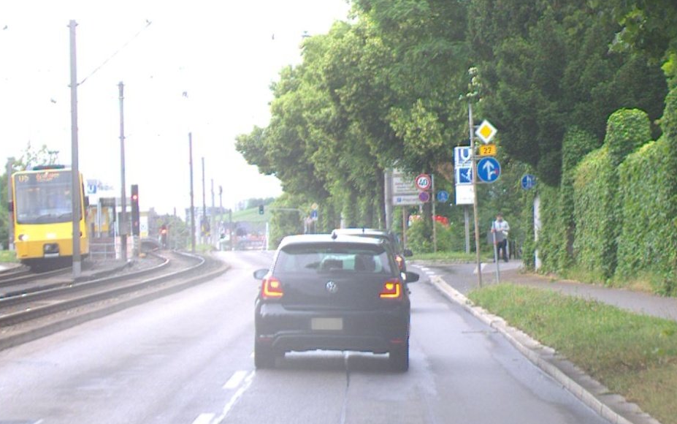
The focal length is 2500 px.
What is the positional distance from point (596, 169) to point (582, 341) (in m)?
32.2

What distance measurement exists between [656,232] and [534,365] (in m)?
22.9

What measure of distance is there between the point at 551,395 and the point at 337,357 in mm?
5315

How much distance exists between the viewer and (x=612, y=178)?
185 feet

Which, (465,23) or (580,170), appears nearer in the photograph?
(580,170)

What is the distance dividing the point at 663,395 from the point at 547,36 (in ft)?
139

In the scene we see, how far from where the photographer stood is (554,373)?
79.7 feet

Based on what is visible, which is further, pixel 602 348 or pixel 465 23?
pixel 465 23

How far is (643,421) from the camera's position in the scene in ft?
61.0

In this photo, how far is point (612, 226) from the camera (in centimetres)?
5660

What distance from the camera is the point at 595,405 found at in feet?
67.0

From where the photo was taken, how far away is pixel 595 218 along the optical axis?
60.1 m

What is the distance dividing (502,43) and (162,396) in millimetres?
44881

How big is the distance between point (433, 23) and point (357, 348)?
54341 millimetres

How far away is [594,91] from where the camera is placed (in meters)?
60.6

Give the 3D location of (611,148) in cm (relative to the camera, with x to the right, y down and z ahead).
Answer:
(622, -145, 5691)

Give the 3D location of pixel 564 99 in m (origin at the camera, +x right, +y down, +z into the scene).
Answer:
(5.43, -2.68, 60.24)

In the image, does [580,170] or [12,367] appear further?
[580,170]

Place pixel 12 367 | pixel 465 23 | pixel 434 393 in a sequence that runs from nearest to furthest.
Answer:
1. pixel 434 393
2. pixel 12 367
3. pixel 465 23

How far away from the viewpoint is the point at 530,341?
3032cm

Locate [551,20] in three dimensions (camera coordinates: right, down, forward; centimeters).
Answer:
(536, -480, 6308)

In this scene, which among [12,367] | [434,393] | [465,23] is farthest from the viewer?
[465,23]

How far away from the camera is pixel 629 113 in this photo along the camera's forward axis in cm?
5208
